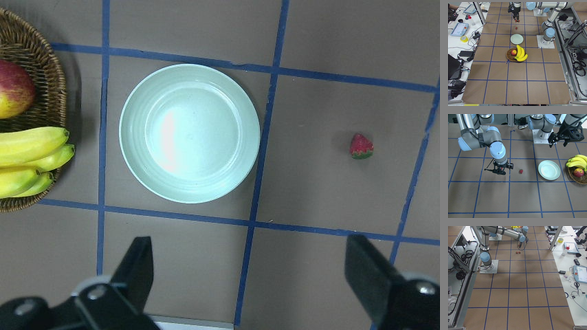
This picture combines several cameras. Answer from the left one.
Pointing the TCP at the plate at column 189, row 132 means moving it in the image up.
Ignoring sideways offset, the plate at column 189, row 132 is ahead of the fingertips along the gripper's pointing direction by 315 mm.
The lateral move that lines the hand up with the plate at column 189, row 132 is 71 mm to the left.
